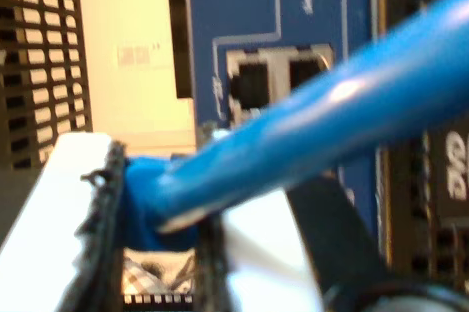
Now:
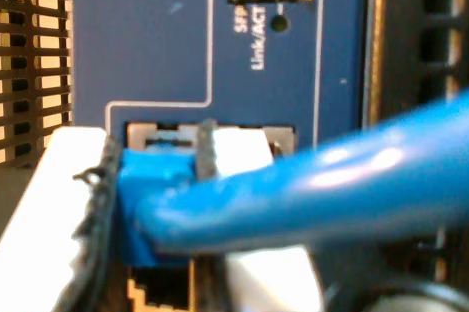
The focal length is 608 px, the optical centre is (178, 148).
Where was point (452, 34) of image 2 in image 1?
out of view
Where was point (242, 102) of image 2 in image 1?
[298, 31]
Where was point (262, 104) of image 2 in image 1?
[310, 31]
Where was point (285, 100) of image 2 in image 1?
[324, 27]
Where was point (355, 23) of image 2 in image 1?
out of view
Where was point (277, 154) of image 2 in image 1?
[321, 61]
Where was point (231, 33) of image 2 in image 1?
out of view
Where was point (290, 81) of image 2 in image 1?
[327, 15]
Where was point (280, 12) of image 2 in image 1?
out of view
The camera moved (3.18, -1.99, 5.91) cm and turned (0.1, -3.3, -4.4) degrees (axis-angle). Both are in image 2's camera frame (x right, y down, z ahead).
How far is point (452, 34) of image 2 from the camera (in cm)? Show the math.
Same point in image 1: out of view, so can't triangulate
Estimated depth: about 8.0 cm
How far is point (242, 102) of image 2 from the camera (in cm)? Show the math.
Same point in image 1: (298, 31)
Lens distortion: small
With the camera's turn undone = (298, 31) rotated by (-0.1, 3.3, 4.4) degrees = (344, 42)
Shift in x = 344 - 242 = 102 px
Pixels from centre = 344 - 178 = 166 px
Depth = (focal length * move right - pixels from centre * move ahead) / shift = (608 * 3.18 - 166 * 5.91) / 102 = (1933.44 - 981.06) / 102 = 952.38 / 102 = 9.3 cm
